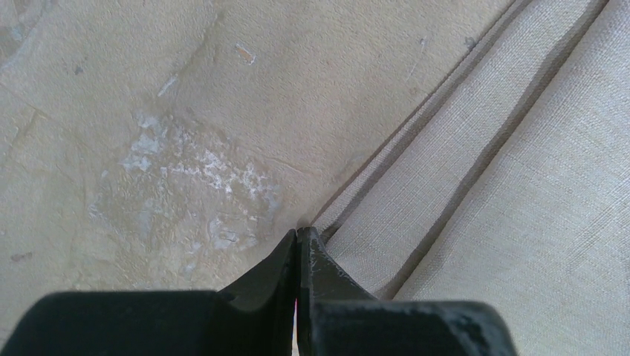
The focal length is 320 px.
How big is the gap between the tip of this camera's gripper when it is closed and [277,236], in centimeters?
1.4

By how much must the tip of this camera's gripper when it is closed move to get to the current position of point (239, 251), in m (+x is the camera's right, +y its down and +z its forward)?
(-0.032, 0.009, 0.008)

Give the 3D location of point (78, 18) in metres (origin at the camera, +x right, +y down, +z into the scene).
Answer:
(-0.099, -0.067, 0.129)

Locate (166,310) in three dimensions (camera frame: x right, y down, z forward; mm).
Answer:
(-16, 14, 33)

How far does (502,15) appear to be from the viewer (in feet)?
0.399

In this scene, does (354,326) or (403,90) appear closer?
(354,326)

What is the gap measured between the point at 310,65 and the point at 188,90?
53 millimetres

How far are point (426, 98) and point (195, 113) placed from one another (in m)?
0.099

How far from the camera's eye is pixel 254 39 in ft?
0.422

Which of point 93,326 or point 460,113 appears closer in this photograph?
point 93,326

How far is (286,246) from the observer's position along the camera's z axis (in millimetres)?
121

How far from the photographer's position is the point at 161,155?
5.69 inches

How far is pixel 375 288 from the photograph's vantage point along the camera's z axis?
5.98 inches

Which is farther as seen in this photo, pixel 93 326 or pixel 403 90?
pixel 403 90

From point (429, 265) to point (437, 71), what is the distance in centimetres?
8.5

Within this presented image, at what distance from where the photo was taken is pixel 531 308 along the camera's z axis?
5.91 inches

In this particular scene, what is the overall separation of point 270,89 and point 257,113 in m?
0.011

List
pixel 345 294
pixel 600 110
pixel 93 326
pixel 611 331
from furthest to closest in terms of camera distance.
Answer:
1. pixel 611 331
2. pixel 600 110
3. pixel 345 294
4. pixel 93 326

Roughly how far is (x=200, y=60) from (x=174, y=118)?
2.8 centimetres

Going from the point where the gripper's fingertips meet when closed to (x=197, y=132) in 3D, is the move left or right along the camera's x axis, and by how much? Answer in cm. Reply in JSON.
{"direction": "left", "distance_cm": 4.6}

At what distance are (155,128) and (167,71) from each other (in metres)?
0.026

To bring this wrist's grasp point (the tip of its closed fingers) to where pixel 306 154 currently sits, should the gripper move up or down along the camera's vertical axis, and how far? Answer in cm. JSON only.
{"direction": "up", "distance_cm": 3.7}

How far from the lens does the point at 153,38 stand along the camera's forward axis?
0.427ft

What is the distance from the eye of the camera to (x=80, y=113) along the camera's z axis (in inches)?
5.54

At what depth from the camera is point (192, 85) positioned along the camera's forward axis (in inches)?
5.31

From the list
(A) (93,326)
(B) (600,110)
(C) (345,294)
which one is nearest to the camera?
(A) (93,326)

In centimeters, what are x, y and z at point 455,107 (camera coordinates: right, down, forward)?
(5.5, -3.0, 12.9)
